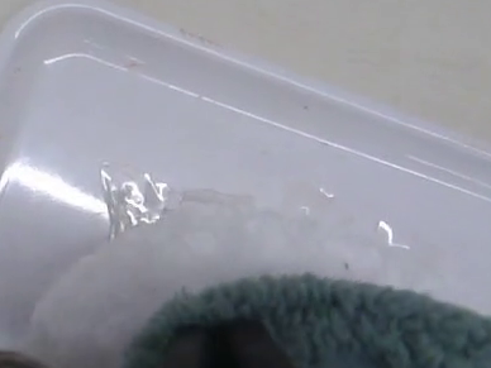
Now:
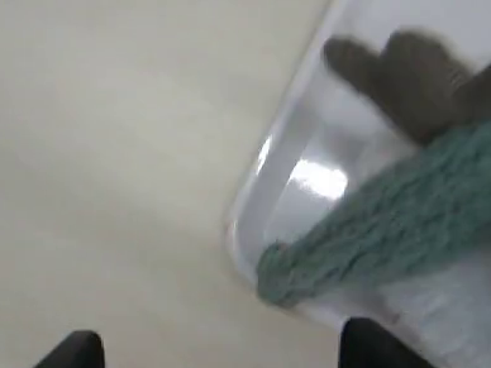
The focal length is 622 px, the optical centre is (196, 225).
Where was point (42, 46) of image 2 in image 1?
out of view
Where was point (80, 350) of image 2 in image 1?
on the gripper
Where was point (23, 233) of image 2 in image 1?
out of view
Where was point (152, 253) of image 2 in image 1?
out of view
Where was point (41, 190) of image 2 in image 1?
out of view
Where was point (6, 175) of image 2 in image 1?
out of view
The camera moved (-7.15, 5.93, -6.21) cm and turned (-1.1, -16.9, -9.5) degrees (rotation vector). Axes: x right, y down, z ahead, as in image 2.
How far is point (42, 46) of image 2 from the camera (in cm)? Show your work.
Match in image 1: out of view, so can't triangulate
Depth by eye ≈ 32.9 cm
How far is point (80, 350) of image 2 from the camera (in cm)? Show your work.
Match in image 1: it moves with the camera, so can't triangulate
Depth by eye ≈ 10.5 cm
